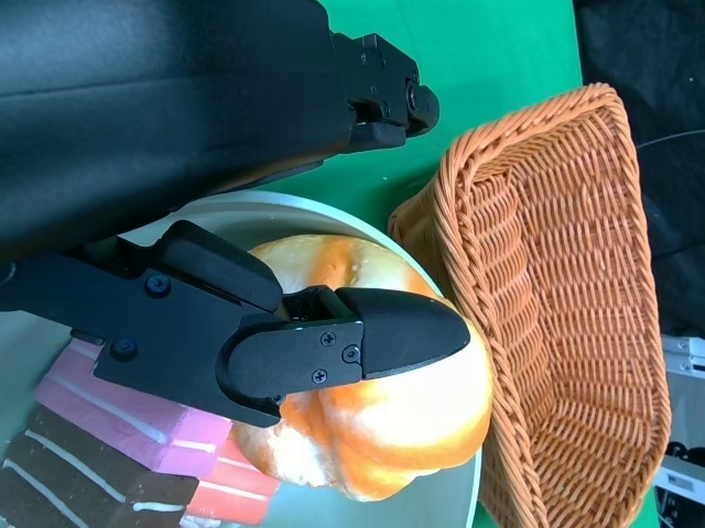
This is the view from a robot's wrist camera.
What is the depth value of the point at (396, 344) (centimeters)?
Roughly 11.7 centimeters.
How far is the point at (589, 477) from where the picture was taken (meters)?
Roughly 0.336 meters.
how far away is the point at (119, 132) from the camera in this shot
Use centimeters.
Roughly 6.2 centimeters.
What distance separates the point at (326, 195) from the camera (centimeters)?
Roughly 25.1 centimeters.
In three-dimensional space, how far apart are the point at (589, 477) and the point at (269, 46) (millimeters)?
Roughly 386 millimeters.
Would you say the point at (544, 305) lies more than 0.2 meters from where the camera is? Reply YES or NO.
YES.
